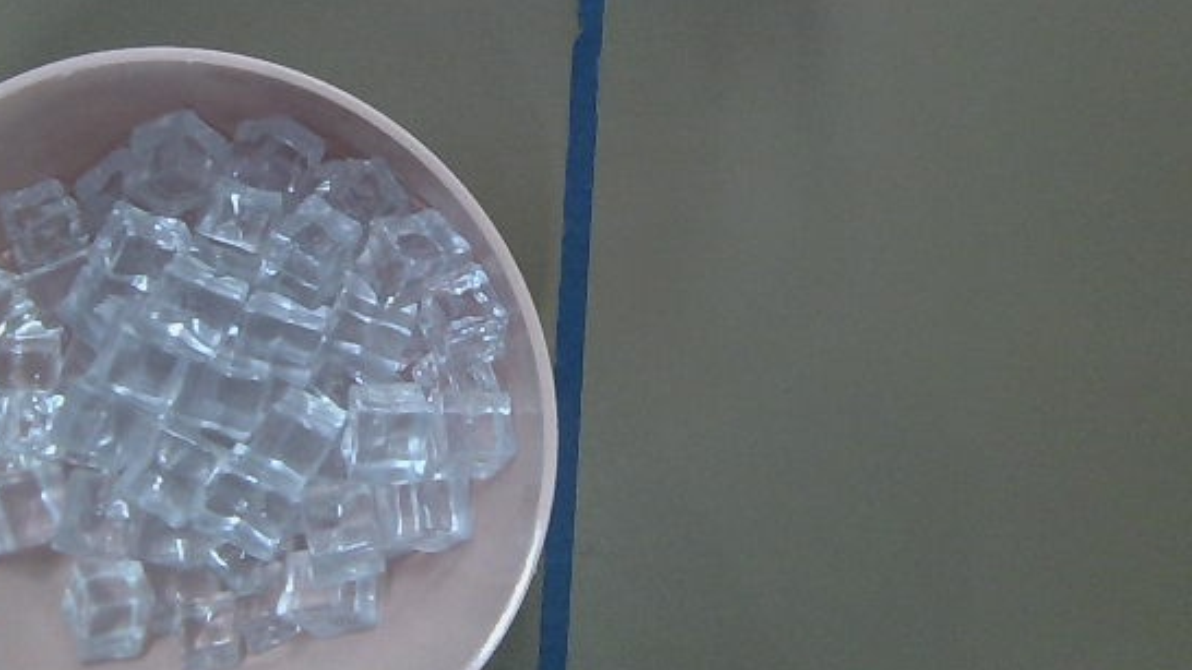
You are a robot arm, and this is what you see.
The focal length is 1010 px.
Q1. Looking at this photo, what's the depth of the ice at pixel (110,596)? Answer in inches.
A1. 12.1 inches

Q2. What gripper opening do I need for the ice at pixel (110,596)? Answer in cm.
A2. 2.7 centimetres

